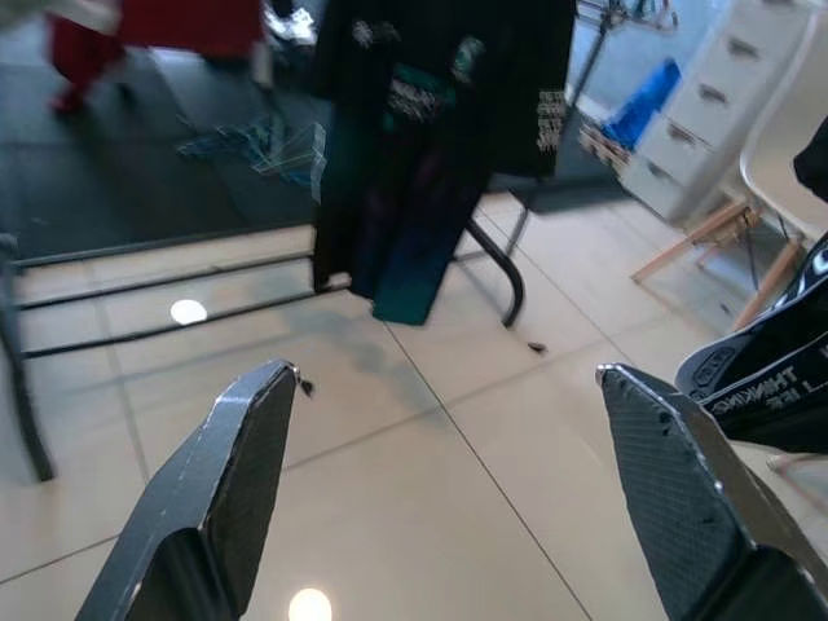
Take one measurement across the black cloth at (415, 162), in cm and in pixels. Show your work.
Actual span ≈ 37.5 cm
Opposite edges: (327, 162), (554, 162)
Span in the image = 554 - 327 = 227 px
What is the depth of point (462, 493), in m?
0.93
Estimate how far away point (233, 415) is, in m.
0.08
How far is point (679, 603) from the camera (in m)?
0.08
